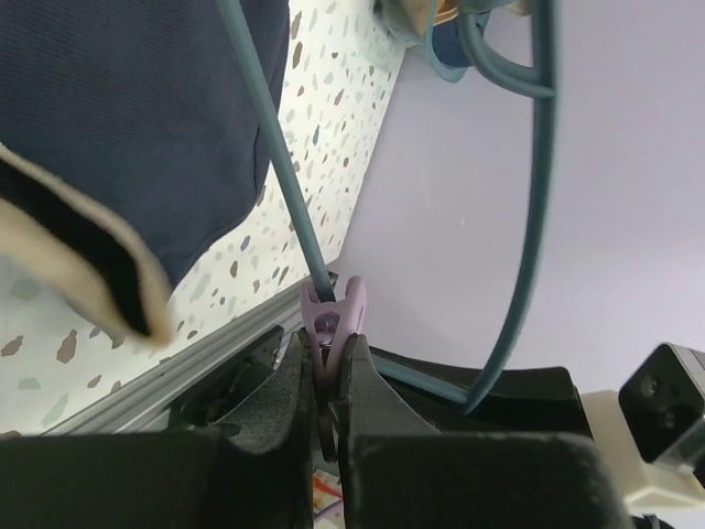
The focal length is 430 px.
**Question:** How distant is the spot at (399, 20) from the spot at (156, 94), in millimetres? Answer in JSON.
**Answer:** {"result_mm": 314}

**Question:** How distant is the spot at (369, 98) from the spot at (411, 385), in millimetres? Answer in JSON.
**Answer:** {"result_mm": 452}

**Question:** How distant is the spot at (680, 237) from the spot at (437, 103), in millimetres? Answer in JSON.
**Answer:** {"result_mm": 384}

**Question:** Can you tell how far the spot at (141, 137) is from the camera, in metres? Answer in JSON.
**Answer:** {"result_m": 0.224}

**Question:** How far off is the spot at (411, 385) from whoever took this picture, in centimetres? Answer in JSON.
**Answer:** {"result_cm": 19.0}

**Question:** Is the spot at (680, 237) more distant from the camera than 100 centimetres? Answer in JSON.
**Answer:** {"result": false}

